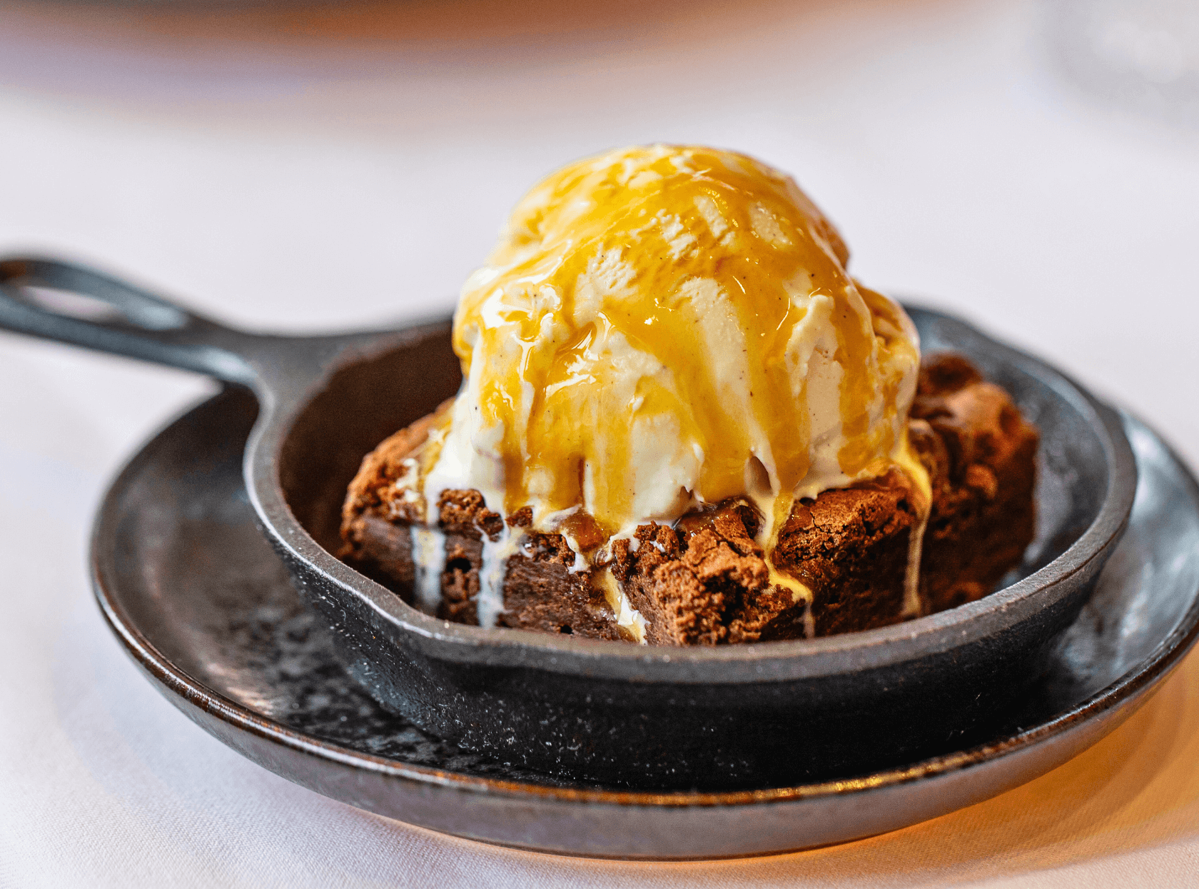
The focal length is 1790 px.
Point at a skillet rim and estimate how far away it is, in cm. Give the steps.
Pixel: (682, 661)
Opposite edges: (262, 529), (1102, 553)
Apparent size = √((1102 − 262)² + (553 − 529)²) = 840 px
Actual size ≈ 11.2 cm
Distance from the camera = focal length × actual size ÷ apparent size = 1790 × 11.2 ÷ 840 = 23.9 cm
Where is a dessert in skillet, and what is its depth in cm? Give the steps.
Pixel: (692, 428)
Opposite edges: (366, 457), (1033, 448)
Apparent size = √((1033 − 366)² + (457 − 448)²) = 667 px
Actual size ≈ 9.8 cm
Distance from the camera = focal length × actual size ÷ apparent size = 1790 × 9.8 ÷ 667 = 26.3 cm
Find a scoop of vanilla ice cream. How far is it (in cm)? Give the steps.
Pixel: (669, 347)
Opposite edges: (464, 365), (913, 329)
Apparent size = √((913 − 464)² + (365 − 329)²) = 450 px
Actual size ≈ 6.6 cm
Distance from the camera = focal length × actual size ÷ apparent size = 1790 × 6.6 ÷ 450 = 26.3 cm
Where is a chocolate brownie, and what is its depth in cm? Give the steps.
Pixel: (724, 546)
Opposite edges: (360, 570), (1031, 513)
Apparent size = √((1031 − 360)² + (570 − 513)²) = 673 px
Actual size ≈ 10.1 cm
Distance from the camera = focal length × actual size ÷ apparent size = 1790 × 10.1 ÷ 673 = 26.9 cm
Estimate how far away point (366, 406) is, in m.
0.321
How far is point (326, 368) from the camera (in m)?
0.313
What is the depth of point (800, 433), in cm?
26.1
